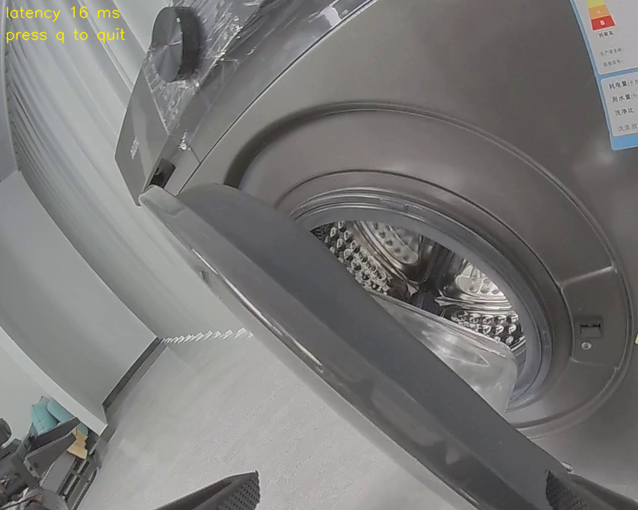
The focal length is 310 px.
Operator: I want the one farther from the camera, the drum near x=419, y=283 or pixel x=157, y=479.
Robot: Pixel x=157, y=479.
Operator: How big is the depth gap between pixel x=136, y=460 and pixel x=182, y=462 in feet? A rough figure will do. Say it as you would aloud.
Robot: One foot.
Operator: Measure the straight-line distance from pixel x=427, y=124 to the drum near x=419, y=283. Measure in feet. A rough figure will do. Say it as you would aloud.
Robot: Two feet.
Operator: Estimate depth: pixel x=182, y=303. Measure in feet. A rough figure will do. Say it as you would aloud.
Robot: Eight feet.
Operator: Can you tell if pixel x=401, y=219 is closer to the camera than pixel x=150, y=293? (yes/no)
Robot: Yes.
